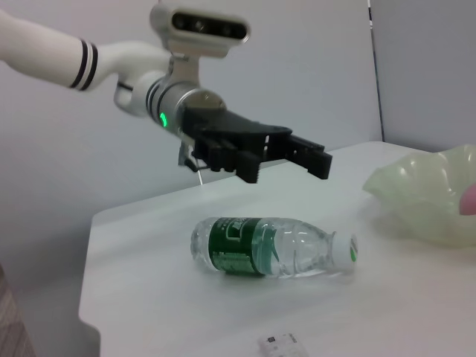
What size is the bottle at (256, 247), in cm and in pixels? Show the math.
Physical size ≈ 18.2 cm
Edge pixels: (190, 247), (357, 247)
Size in the image = 357 − 190 = 167 px
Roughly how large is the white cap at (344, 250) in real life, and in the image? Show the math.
Physical size ≈ 3.3 cm
Edge pixels: (344, 235), (344, 270)
Size in the image = 270 − 235 = 35 px
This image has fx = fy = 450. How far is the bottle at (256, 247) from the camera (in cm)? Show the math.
Depth = focal length × physical size / size in the image = 450 × 18.2 / 167 = 49.0 cm
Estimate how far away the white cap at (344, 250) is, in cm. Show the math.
Depth = focal length × physical size / size in the image = 450 × 3.3 / 35 = 42.4 cm
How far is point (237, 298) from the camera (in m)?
0.45
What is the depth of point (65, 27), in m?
0.77
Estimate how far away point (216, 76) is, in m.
0.86
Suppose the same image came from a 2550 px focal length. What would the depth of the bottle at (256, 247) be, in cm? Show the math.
Depth = focal length × physical size / size in the image = 2550 × 18.2 / 167 = 277.9 cm
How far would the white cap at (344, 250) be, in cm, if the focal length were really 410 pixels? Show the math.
Depth = focal length × physical size / size in the image = 410 × 3.3 / 35 = 38.7 cm
